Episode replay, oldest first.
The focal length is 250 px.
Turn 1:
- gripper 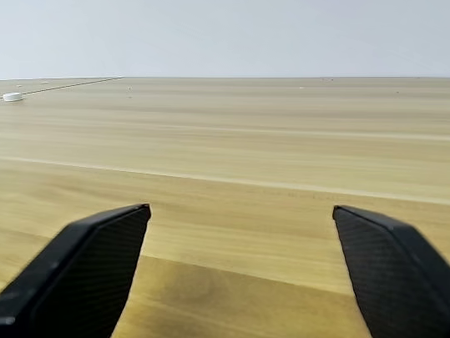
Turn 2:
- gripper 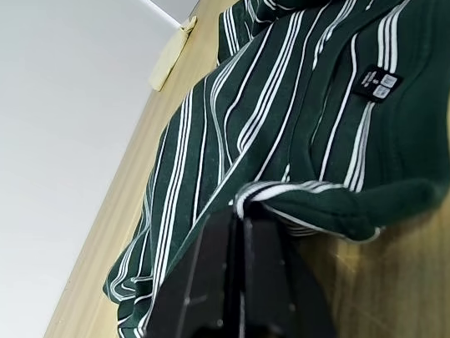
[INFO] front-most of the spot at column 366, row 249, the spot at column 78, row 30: the spot at column 366, row 249
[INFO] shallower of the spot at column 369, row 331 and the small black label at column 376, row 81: the spot at column 369, row 331
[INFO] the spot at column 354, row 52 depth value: 13.0 centimetres
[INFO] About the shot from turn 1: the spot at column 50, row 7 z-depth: 62.2 centimetres
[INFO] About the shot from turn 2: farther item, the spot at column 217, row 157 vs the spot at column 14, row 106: the spot at column 14, row 106
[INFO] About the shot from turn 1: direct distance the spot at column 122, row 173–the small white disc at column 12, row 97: 47.1 centimetres
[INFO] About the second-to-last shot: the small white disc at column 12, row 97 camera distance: 51.9 centimetres
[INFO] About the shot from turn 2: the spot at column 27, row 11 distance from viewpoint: 68.3 centimetres
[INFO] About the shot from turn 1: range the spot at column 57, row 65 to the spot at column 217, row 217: 75.1 centimetres
